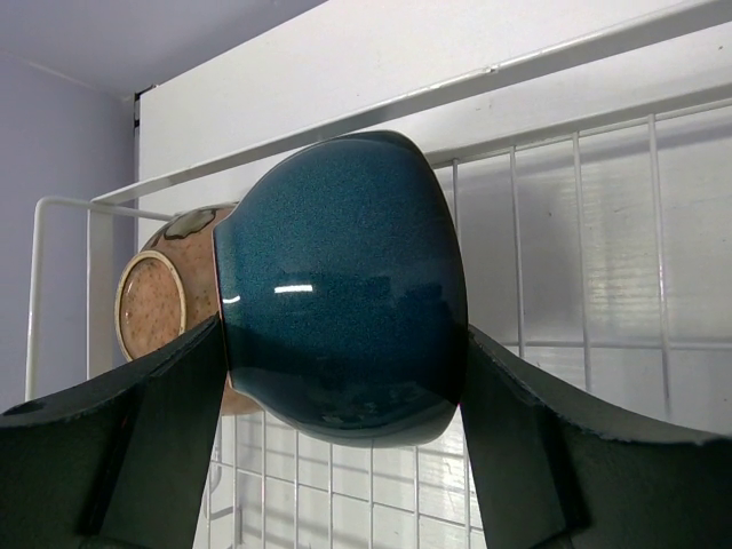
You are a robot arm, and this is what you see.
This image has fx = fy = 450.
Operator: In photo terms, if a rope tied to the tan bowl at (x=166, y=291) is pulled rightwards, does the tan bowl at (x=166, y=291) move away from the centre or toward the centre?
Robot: toward the centre
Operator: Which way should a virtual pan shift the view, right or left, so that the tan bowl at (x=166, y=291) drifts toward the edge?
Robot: right
